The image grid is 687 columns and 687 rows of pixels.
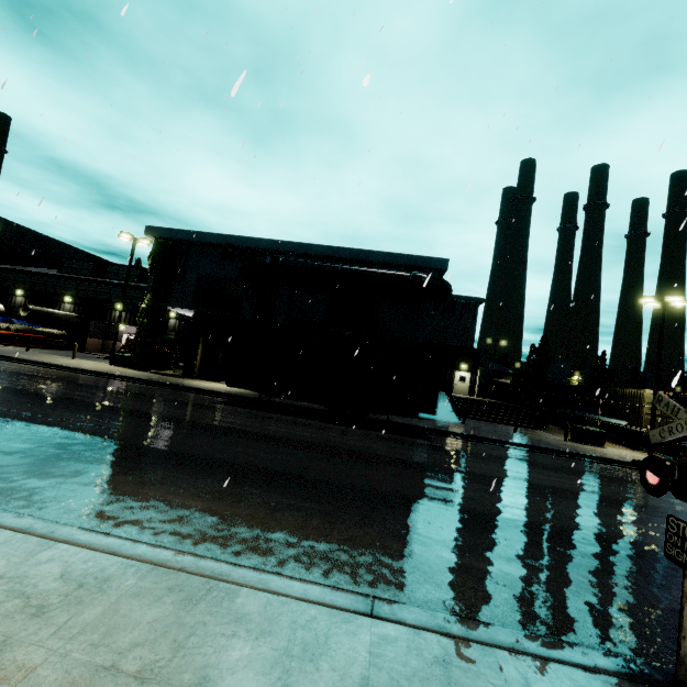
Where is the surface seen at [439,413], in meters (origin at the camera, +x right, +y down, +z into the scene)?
(6.89, 5.04, 25.41)

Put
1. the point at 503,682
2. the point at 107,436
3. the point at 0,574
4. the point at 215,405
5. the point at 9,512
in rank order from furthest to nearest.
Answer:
the point at 215,405, the point at 107,436, the point at 9,512, the point at 0,574, the point at 503,682

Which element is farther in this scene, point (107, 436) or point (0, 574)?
point (107, 436)

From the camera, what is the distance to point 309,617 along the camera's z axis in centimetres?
364

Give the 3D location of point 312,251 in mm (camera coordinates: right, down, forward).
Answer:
(-2131, -6423, 24310)

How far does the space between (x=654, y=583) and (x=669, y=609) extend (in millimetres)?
876

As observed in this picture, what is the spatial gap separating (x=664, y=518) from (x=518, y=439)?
10.1 meters

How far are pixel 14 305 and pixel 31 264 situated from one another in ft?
55.1

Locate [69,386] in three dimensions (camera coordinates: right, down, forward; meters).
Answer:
(-12.74, 1.98, 16.33)

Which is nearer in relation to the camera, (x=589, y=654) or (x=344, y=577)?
(x=589, y=654)

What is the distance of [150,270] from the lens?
26.1 meters

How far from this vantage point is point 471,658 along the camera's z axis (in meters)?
3.43

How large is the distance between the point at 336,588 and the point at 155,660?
193cm

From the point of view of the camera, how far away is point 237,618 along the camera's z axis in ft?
11.4

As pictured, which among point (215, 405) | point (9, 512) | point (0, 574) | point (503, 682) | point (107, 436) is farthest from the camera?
point (215, 405)

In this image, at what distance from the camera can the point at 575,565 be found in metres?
6.28

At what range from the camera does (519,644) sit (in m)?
3.69

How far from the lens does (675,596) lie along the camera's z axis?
18.9 ft

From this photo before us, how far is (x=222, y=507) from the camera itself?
6411 mm

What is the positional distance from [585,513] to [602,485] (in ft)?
15.9

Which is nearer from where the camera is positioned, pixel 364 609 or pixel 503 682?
pixel 503 682

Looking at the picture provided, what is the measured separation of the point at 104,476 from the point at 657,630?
928cm

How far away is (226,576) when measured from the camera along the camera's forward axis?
4041 millimetres
